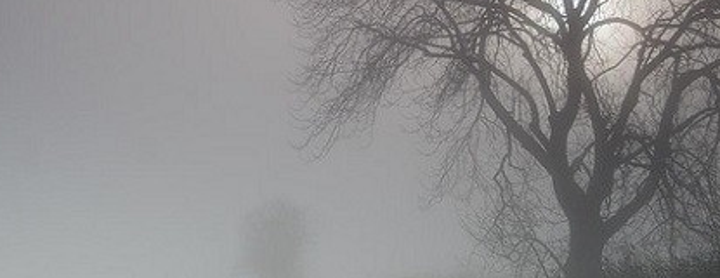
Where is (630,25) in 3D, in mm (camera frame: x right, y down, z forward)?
(6249, -2621, 18770)

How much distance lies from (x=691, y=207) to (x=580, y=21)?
507 centimetres

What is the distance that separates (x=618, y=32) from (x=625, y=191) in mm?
4015

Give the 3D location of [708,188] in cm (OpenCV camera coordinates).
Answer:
(798, 113, 1844)

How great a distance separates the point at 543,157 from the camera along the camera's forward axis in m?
20.1

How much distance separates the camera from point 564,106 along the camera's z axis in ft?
65.2

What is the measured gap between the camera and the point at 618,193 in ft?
68.6

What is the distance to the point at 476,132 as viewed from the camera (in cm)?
2220

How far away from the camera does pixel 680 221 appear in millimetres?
18880

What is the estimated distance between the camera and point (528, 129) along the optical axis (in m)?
21.2

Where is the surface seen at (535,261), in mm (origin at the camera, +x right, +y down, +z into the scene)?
(4736, 3299, 21854)

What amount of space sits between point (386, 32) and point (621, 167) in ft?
21.9

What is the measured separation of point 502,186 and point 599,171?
3175 millimetres

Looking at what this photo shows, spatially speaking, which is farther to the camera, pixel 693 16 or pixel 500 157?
pixel 500 157

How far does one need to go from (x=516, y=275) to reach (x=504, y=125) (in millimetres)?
4299

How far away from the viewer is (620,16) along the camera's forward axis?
19702mm

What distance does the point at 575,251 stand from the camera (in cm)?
1965

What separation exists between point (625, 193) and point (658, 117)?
2093mm

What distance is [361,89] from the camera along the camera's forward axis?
19.8 meters
